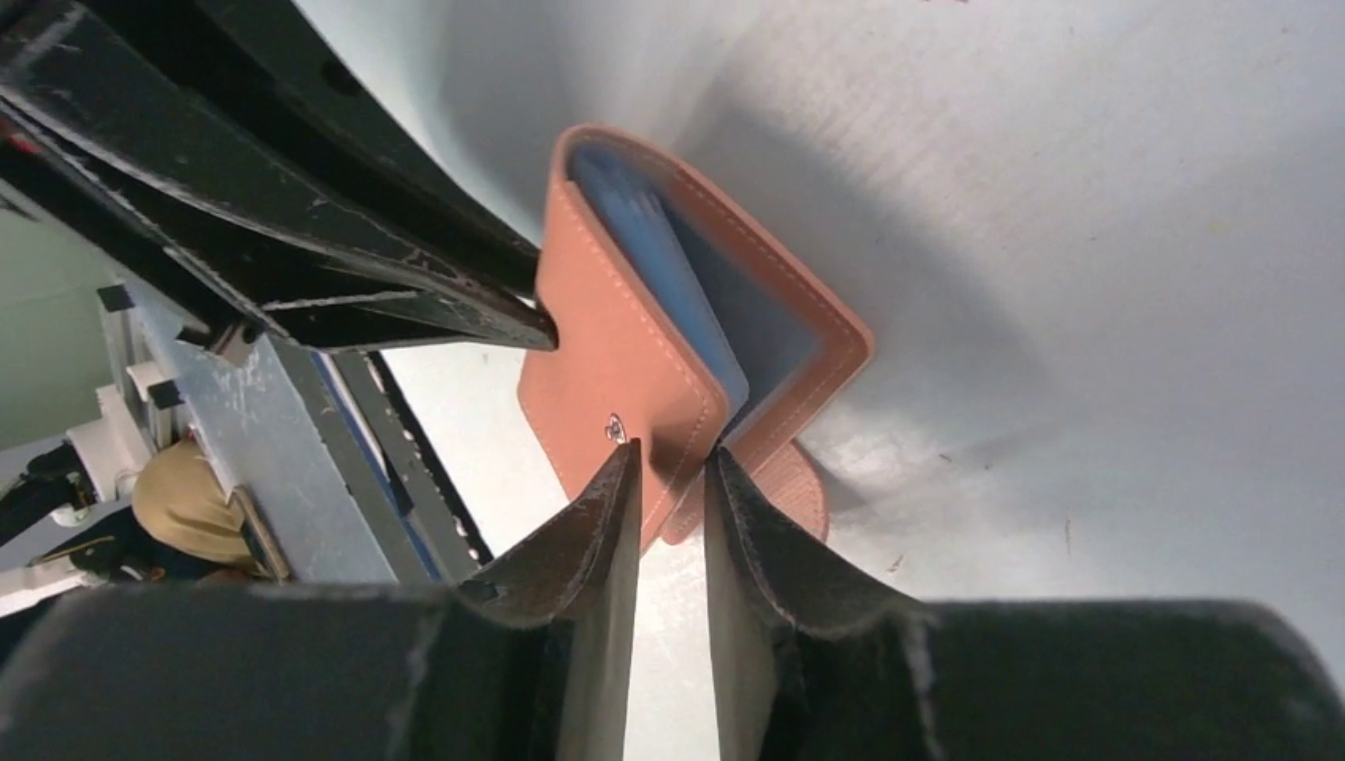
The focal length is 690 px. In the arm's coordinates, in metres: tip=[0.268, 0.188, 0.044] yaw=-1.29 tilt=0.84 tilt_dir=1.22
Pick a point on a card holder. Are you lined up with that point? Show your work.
Card holder: pixel (636, 381)
Spot straight below the gripper: (671, 458)
Error right in the picture ~ -0.008 m
Error up in the picture ~ 0.016 m
Picture right, in the arm's axes = (cos(yaw), sin(yaw)) = (cos(-1.29), sin(-1.29)) = (0.277, -0.961)
Picture up, in the arm's axes = (-sin(yaw), cos(yaw)) = (0.961, 0.277)
Move = error right * picture right + error up * picture up = -0.008 * (0.277, -0.961) + 0.016 * (0.961, 0.277) = (0.013, 0.012) m
New position = tip + move = (0.268, 0.188) + (0.013, 0.012) = (0.281, 0.200) m
Length of the move = sqrt(0.013**2 + 0.012**2) = 0.018 m
Lined up (within 0.02 m)? 0.018 < 0.02, so yes
